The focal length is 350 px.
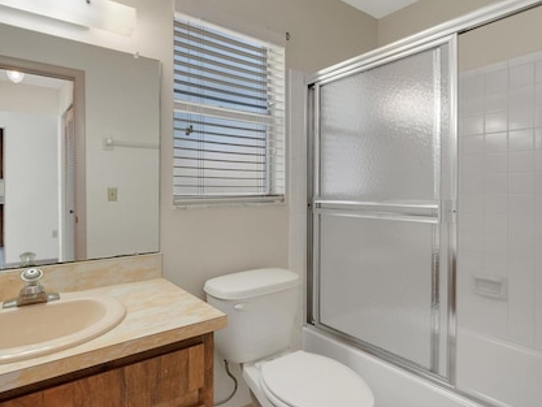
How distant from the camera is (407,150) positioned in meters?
1.62

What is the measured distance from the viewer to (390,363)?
171 centimetres

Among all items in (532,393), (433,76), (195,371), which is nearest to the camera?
(195,371)

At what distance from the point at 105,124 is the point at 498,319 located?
227 centimetres

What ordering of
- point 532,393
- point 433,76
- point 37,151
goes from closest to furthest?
1. point 37,151
2. point 433,76
3. point 532,393

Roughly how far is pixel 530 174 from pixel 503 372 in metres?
1.08

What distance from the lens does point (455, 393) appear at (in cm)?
146

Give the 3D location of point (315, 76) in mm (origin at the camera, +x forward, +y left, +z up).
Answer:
(2025, -253, 739)

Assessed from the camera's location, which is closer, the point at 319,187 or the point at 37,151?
the point at 37,151

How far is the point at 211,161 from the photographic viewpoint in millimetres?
1718

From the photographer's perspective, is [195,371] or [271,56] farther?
[271,56]

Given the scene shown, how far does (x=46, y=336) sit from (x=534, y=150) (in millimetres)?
2393

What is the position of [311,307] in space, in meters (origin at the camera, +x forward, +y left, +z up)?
(2.13, -0.24, -0.62)

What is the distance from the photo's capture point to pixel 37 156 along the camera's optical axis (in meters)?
1.25

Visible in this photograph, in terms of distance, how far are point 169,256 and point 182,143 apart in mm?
519

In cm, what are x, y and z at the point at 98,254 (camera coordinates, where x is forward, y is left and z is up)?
(136, 68, -20)

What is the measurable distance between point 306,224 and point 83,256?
1.20m

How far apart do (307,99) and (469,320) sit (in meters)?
1.63

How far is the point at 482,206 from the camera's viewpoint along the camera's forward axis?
2115 mm

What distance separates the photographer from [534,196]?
192cm

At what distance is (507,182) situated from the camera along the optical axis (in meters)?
2.02

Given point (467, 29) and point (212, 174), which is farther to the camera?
point (212, 174)

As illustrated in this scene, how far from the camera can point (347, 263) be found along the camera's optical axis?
6.36 feet
